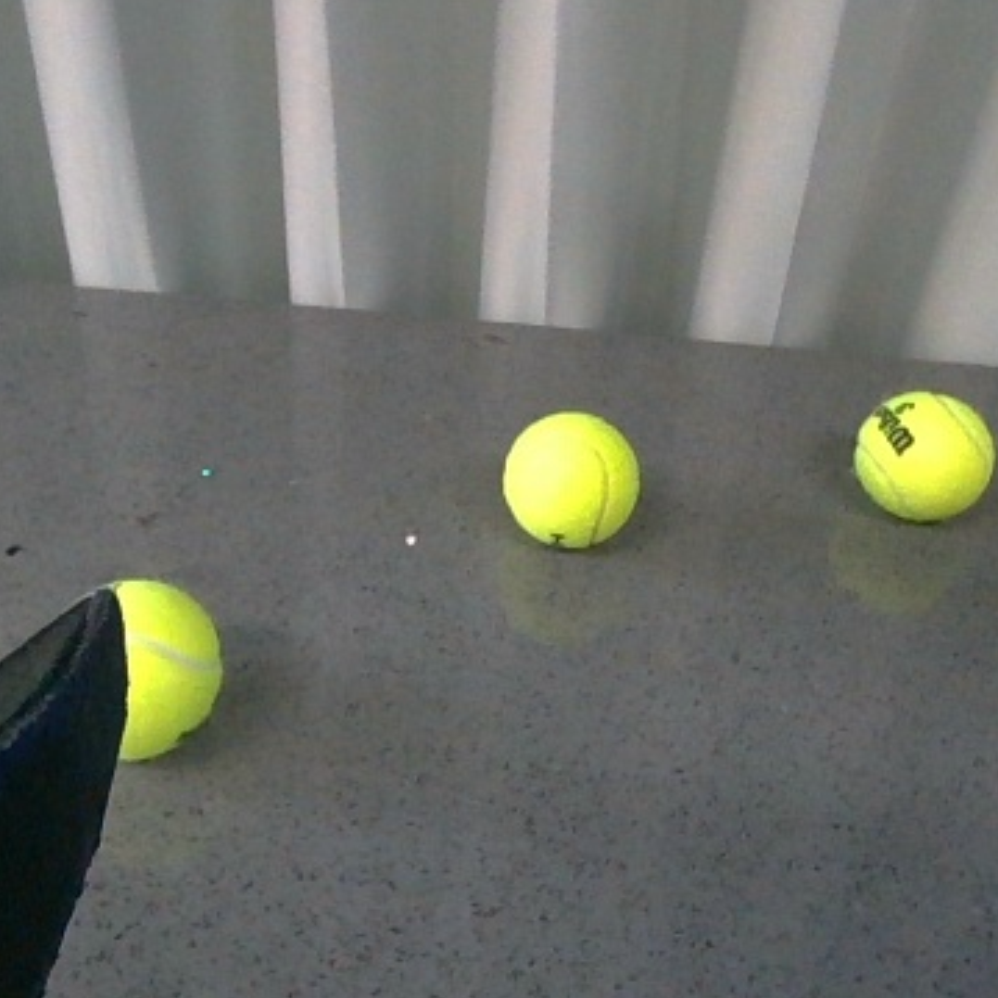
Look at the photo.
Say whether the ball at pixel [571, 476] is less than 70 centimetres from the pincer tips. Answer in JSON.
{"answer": true}

